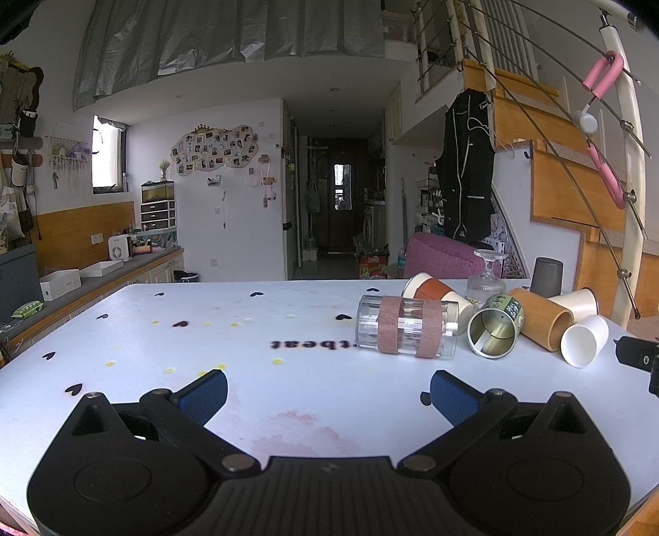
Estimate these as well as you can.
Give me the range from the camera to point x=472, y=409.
~9.9 cm
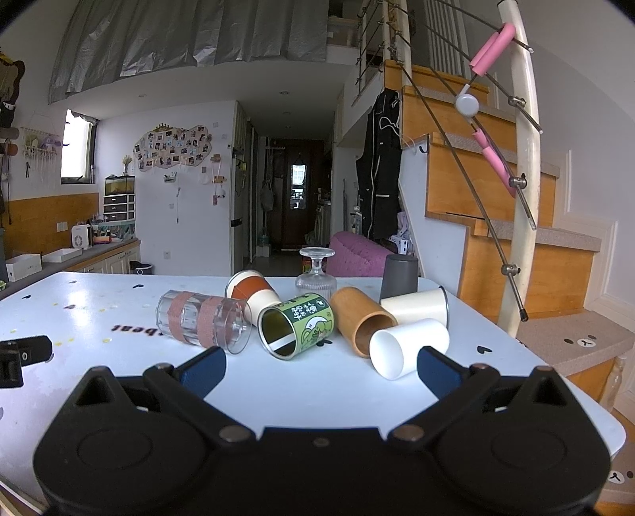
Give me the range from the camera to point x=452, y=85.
~110.0 cm
